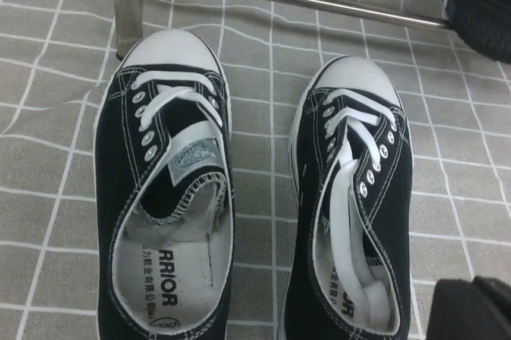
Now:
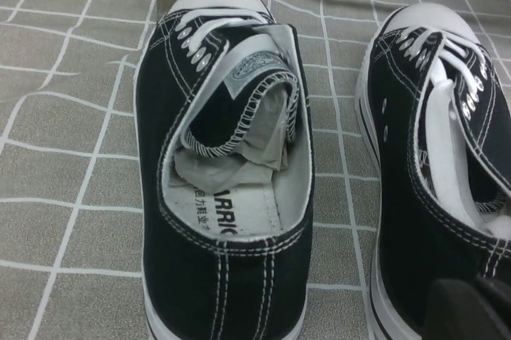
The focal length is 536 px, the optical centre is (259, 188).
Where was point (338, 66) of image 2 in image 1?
[279, 102]
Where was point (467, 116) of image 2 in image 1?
[364, 194]
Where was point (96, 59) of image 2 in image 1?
[61, 92]
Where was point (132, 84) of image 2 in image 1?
[92, 125]
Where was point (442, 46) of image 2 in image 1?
[353, 124]
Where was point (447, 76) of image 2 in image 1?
[353, 155]
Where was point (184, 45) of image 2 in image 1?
[138, 114]
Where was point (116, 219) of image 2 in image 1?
[77, 261]
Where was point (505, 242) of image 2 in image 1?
[359, 331]
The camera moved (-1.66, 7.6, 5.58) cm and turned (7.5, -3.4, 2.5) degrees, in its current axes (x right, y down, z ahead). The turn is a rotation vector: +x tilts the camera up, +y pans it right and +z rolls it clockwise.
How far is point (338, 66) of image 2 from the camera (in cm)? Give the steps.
In image 1: (279, 102)
Lens distortion: small
With the camera's turn undone = (279, 102) rotated by (-7.5, 3.4, -2.5) degrees = (308, 171)
Parallax in y = 171 - 66 = 105 px
Pixels from centre = 171 - 188 = -17 px
Depth = (focal length · move down - pixels from centre · move ahead) / parallax = (536 · 7.6 - (-17) · 5.58) / 105 = (4073.6 - (-94.86)) / 105 = 4168.46 / 105 = 39.7 cm
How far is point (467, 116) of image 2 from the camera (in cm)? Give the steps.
In image 1: (364, 194)
Lens distortion: small
With the camera's turn undone = (364, 194) rotated by (-7.5, 3.4, -2.5) degrees = (400, 260)
Parallax in y = 260 - 116 = 144 px
Pixels from centre = 260 - 188 = 72 px
Depth = (focal length · move down - pixels from centre · move ahead) / parallax = (536 · 7.6 - 72 · 5.58) / 144 = (4073.6 - 401.76) / 144 = 3671.84 / 144 = 25.5 cm
